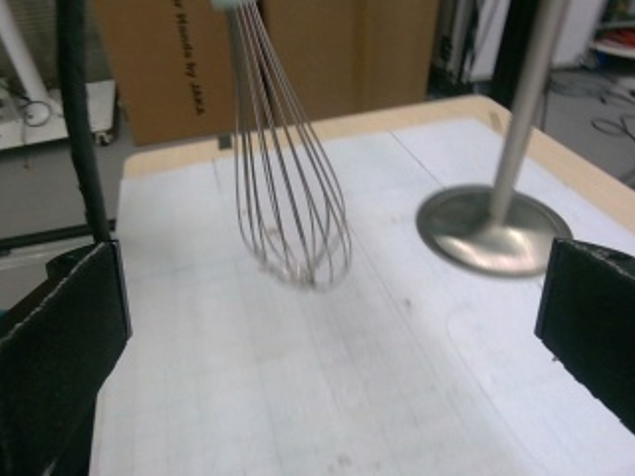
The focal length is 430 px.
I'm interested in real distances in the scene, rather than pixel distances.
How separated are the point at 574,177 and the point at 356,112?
1.76m

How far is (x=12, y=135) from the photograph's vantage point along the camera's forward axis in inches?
80.08

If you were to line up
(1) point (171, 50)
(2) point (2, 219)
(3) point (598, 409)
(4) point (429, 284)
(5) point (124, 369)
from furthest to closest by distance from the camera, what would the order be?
(1) point (171, 50) → (2) point (2, 219) → (4) point (429, 284) → (5) point (124, 369) → (3) point (598, 409)

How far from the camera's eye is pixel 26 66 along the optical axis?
6.917 feet

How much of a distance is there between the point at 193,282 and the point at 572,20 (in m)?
2.60

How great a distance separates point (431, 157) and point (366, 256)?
206 millimetres

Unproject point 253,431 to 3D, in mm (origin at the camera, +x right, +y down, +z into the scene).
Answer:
(-44, 131, 289)

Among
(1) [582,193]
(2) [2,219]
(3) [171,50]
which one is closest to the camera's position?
(1) [582,193]

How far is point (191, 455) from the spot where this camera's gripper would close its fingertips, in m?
0.23

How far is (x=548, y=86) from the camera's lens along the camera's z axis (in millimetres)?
2354

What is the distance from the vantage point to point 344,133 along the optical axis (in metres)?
0.65

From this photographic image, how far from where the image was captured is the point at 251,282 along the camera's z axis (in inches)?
15.61

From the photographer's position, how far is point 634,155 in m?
1.82

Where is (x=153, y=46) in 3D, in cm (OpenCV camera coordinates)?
(-69.3, -81.1, 176.7)

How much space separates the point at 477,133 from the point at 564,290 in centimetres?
56.0

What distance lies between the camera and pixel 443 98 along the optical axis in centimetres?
223.2

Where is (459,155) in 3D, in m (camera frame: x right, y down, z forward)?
(0.178, -0.104, 0.560)

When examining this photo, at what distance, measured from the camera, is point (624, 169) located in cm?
174.9

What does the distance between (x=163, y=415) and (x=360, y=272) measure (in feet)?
0.67

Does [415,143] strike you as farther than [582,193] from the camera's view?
Yes

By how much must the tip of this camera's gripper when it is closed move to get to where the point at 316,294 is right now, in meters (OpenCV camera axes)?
(-0.002, 0.042, 0.271)

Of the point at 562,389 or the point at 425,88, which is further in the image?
the point at 425,88

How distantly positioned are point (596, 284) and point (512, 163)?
34.7cm

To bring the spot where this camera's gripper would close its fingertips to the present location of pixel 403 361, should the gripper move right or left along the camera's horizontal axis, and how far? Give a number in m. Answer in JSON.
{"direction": "right", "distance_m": 0.064}

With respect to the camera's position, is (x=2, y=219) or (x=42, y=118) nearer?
(x=2, y=219)

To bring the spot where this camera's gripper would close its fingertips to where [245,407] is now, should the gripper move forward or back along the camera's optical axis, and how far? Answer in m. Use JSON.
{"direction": "forward", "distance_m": 0.189}

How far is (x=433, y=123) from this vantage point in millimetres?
630
